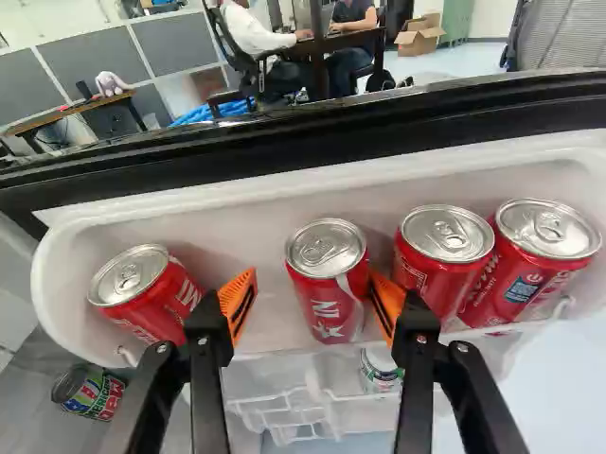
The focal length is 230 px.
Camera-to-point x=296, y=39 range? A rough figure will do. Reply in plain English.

About 1677 mm.

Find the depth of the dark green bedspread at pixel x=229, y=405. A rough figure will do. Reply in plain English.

I don't see a dark green bedspread.

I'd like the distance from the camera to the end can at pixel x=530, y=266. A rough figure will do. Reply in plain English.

About 128 mm.

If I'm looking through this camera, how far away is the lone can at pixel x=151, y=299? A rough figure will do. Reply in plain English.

151 mm, roughly.

